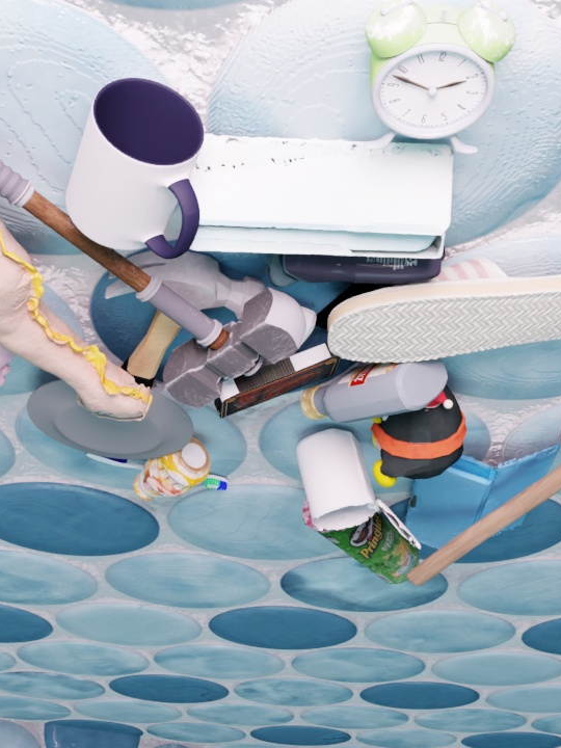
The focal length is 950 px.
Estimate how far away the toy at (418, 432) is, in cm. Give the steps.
Edge pixels: (374, 466), (466, 420)
True size parallel to the image plane ≈ 10.6 cm
Apparent size = √((466 − 374)² + (466 − 420)²) = 103 px
Distance from the camera = focal length × true size ÷ apparent size = 950 × 10.6 ÷ 103 = 97.8 cm
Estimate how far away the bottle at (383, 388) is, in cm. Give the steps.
Edge pixels: (300, 400), (446, 384)
True size parallel to the image plane ≈ 14.5 cm
Apparent size = √((446 − 300)² + (400 − 384)²) = 147 px
Distance from the camera = focal length × true size ÷ apparent size = 950 × 14.5 ÷ 147 = 93.7 cm
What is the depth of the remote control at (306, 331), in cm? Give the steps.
Edge pixels: (310, 309), (248, 376)
True size parallel to the image plane ≈ 8.8 cm
Apparent size = √((310 − 248)² + (376 − 309)²) = 91 px
Distance from the camera = focal length × true size ÷ apparent size = 950 × 8.8 ÷ 91 = 91.9 cm
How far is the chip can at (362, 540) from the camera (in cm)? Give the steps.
Edge pixels: (304, 503), (407, 579)
True size parallel to the image plane ≈ 17.0 cm
Apparent size = √((407 − 304)² + (579 − 503)²) = 128 px
Distance from the camera = focal length × true size ÷ apparent size = 950 × 17.0 ÷ 128 = 126.2 cm
